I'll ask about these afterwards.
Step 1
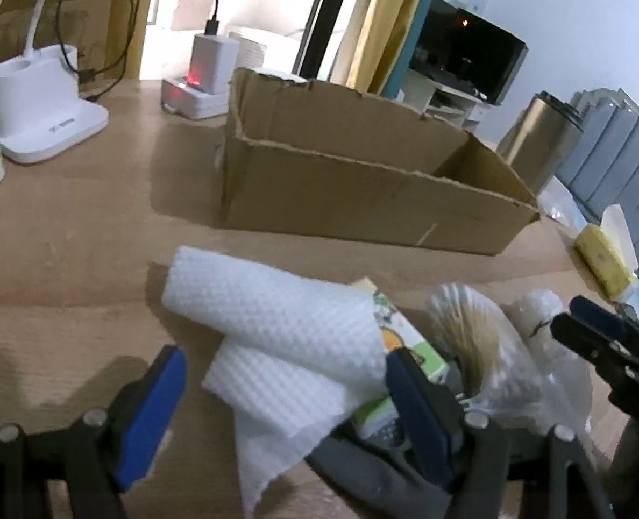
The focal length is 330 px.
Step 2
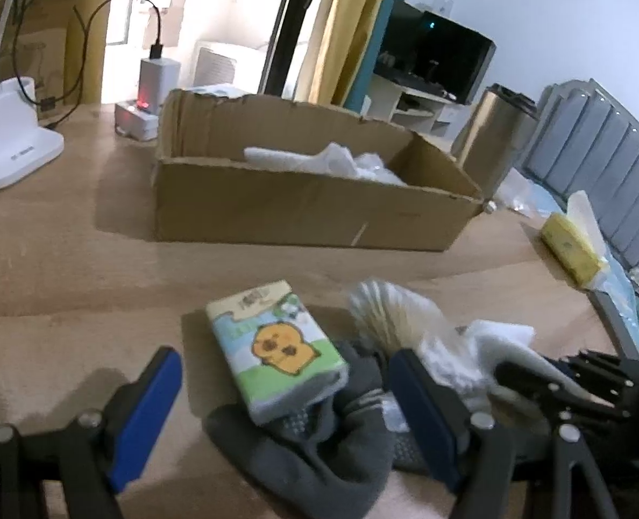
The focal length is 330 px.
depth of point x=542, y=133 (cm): 164
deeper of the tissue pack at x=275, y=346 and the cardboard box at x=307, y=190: cardboard box
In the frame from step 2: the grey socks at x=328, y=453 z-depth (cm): 13
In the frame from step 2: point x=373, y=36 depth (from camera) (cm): 93
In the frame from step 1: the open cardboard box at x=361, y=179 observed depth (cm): 18
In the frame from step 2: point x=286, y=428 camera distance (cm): 13
